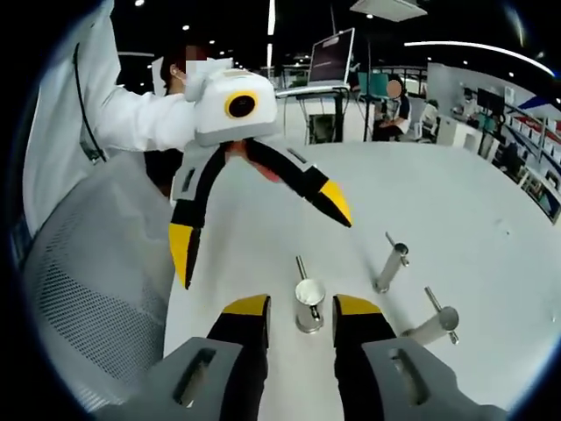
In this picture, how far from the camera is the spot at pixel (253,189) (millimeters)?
342 mm.
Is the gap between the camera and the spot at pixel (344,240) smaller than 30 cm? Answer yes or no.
Yes.
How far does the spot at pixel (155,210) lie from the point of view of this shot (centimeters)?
22.8 cm.
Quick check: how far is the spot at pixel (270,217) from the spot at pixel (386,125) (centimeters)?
213.4 cm.
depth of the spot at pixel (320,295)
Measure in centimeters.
10.6 cm.
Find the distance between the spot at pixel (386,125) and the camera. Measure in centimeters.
176.9 cm.
